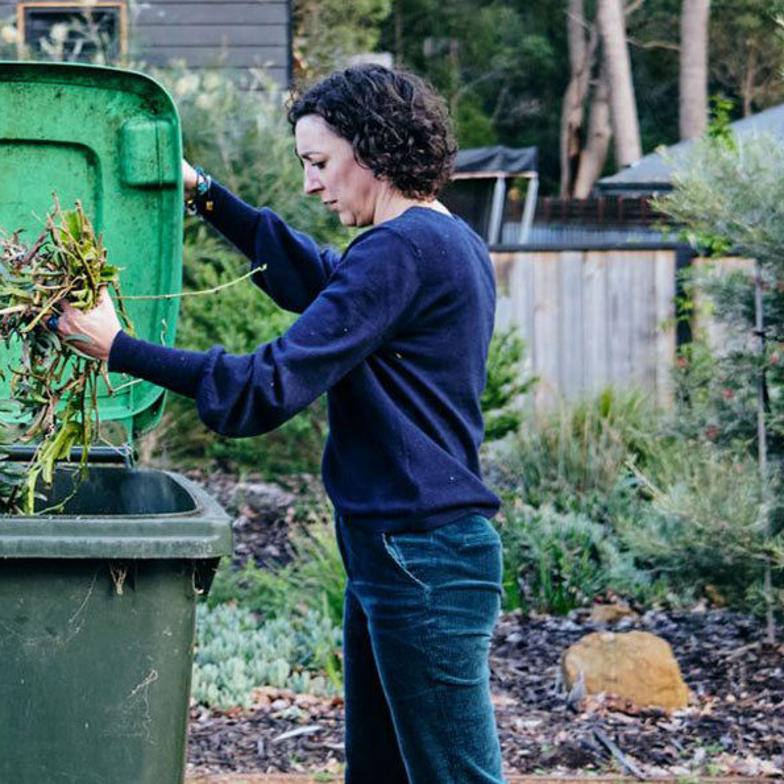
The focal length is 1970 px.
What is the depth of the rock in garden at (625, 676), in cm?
546.1
